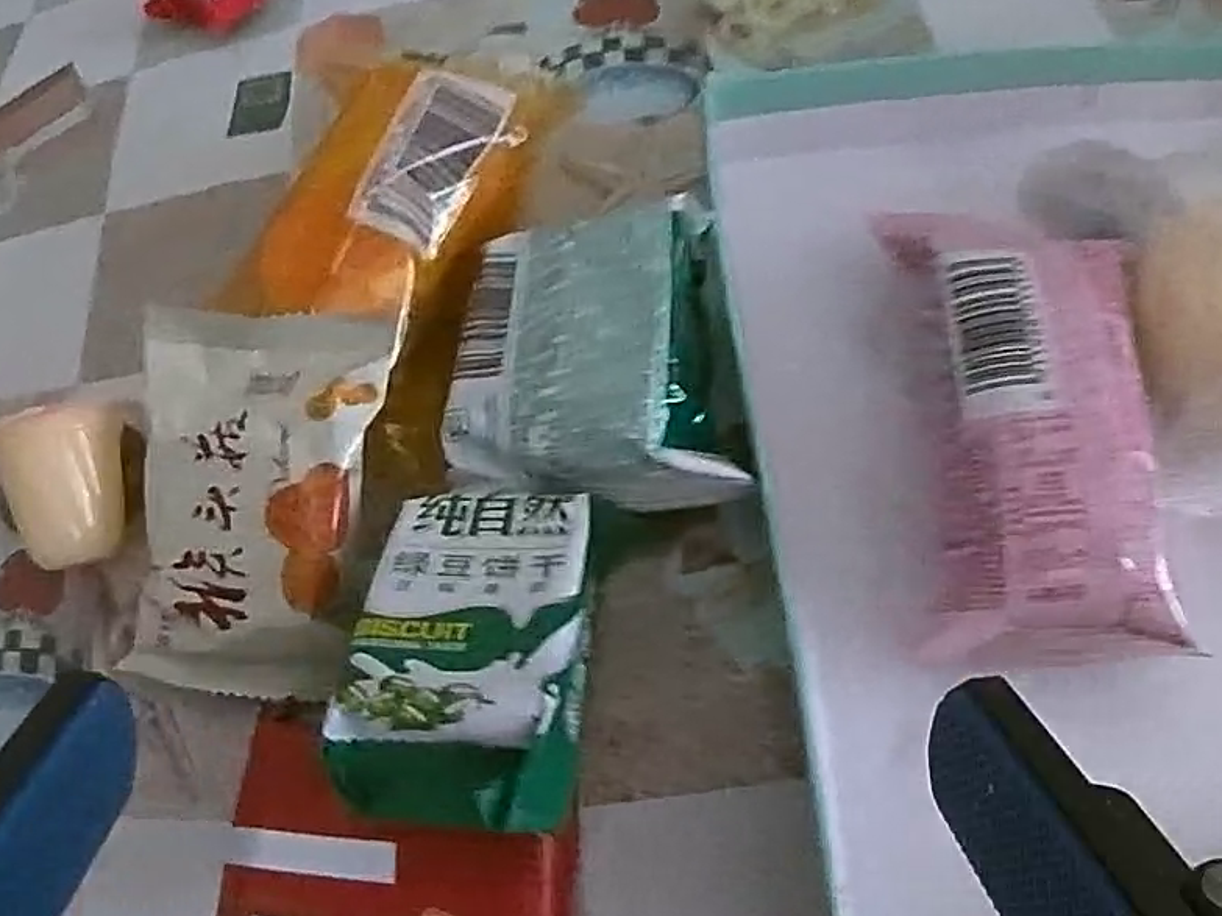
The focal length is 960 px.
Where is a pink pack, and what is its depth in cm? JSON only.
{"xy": [1049, 470], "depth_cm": 16.4}
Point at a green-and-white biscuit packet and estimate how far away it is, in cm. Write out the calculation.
Position in the image: (589, 336)
Edges: (450, 395), (714, 347)
Size in the image = √((714 - 450)² + (395 - 347)²) = 268 px
Physical size ≈ 5.8 cm
Distance from the camera = focal length · physical size / size in the image = 960 · 5.8 / 268 = 20.8 cm
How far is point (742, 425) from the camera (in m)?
0.193
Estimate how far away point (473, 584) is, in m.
0.180
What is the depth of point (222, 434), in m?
0.205
